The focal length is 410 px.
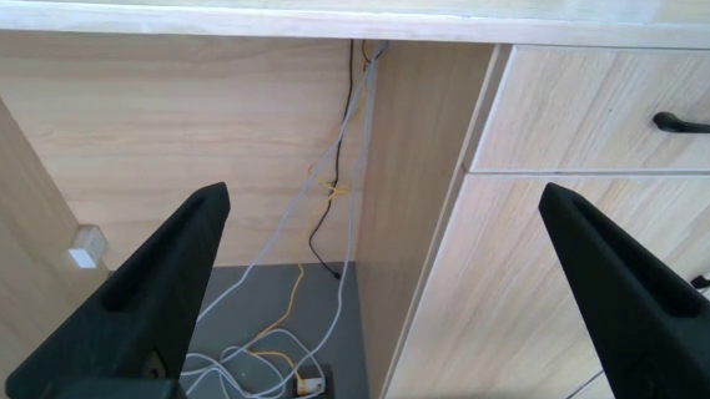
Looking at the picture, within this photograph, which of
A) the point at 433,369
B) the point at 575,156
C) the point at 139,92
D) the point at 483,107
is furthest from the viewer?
the point at 139,92

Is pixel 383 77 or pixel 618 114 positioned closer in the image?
pixel 618 114

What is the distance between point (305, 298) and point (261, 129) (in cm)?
50.7

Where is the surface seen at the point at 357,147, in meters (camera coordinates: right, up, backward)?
(0.004, 0.114, -0.945)

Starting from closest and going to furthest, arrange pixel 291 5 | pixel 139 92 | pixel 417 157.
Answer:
pixel 291 5 → pixel 417 157 → pixel 139 92

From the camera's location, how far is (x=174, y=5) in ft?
0.91

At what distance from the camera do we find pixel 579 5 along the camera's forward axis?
31.1 cm

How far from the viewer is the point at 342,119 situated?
89.1 centimetres

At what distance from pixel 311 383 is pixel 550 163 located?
829 millimetres

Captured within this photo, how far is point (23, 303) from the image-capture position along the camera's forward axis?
834 millimetres

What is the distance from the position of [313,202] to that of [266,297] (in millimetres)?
313

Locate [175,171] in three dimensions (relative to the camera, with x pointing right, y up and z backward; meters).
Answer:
(-0.421, 0.063, -0.965)

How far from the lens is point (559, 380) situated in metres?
0.83

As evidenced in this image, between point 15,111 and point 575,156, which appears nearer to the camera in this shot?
point 575,156

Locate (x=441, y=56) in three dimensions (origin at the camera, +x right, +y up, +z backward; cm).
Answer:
(9.4, 15.5, -45.7)

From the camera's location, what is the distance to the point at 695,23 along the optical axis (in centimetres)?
32.0

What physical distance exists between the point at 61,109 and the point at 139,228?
37.2 centimetres

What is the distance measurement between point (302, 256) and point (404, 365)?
0.58 meters

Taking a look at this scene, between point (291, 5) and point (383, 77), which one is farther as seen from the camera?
point (383, 77)

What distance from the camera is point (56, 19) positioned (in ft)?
0.92

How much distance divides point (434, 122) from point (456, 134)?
2.55 inches

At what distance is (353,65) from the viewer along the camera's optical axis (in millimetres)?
800

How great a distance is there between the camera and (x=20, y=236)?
2.703 ft
